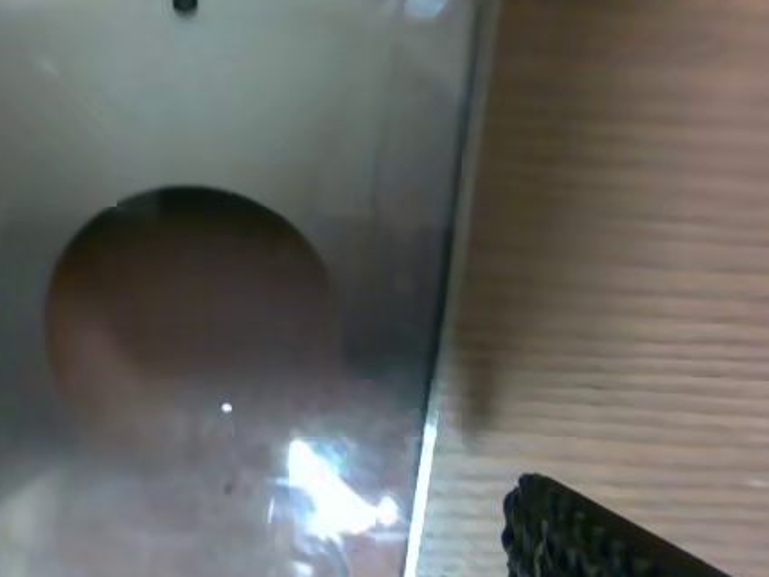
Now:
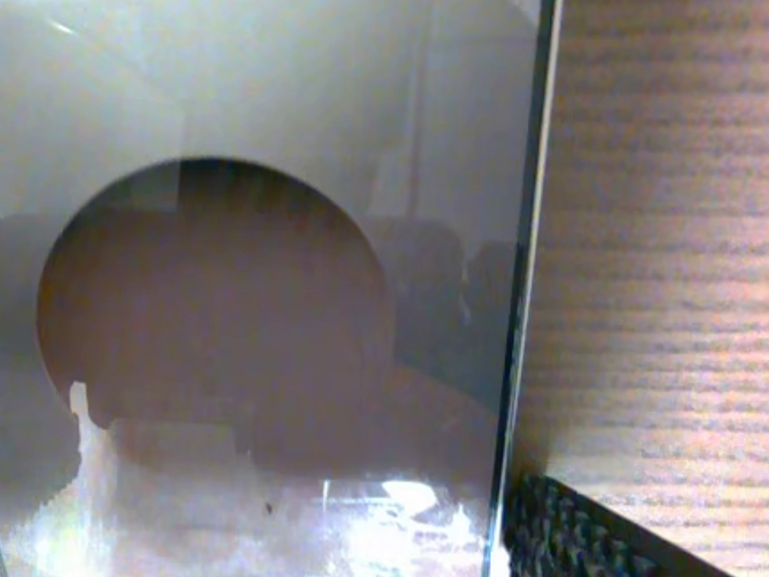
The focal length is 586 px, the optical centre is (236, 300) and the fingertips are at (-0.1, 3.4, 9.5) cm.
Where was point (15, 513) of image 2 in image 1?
[8, 486]
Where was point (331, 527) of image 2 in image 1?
[279, 507]
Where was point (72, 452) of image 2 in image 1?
[64, 432]
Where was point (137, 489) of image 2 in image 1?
[115, 472]
